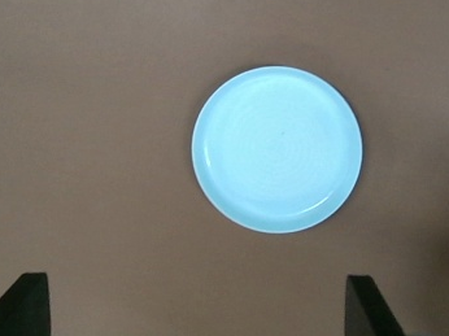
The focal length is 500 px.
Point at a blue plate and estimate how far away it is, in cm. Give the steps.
Position in the image: (278, 149)
Edge pixels: (191, 149), (362, 149)
Size in the image = 362 - 191 = 171 px
Real size ≈ 18.8 cm
Depth = focal length * real size / size in the image = 500 * 18.8 / 171 = 55.0 cm
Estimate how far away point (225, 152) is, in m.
0.573
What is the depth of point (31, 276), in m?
0.146
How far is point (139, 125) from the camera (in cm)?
59.0
